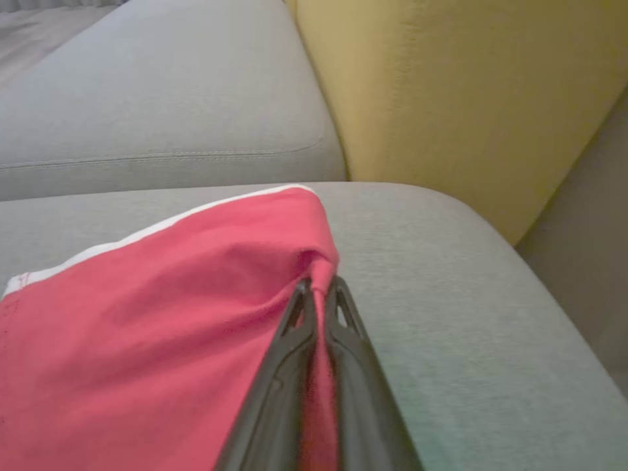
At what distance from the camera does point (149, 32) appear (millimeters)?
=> 684 mm.
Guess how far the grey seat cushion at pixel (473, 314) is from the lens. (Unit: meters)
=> 0.208 m.
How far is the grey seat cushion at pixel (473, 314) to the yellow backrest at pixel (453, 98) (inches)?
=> 10.0 in.
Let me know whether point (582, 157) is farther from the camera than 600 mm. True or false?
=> False.
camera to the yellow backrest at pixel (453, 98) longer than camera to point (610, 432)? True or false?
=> True.
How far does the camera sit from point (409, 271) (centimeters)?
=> 23.1 cm.
